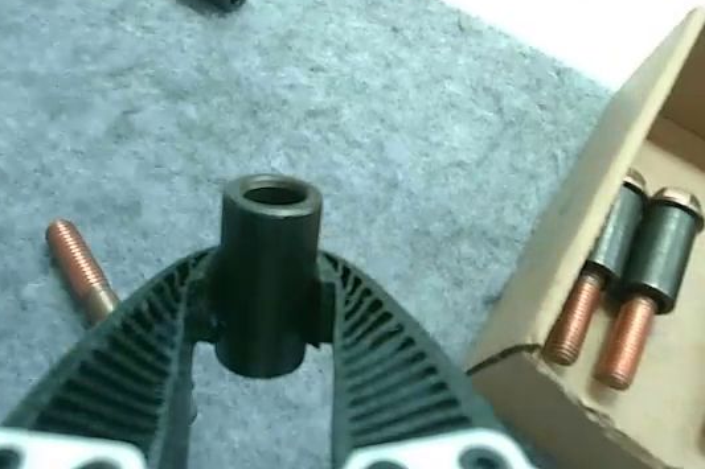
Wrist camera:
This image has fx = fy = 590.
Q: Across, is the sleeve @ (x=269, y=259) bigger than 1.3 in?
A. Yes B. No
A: B
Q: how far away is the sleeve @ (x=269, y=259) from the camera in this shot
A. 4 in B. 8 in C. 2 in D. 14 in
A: A
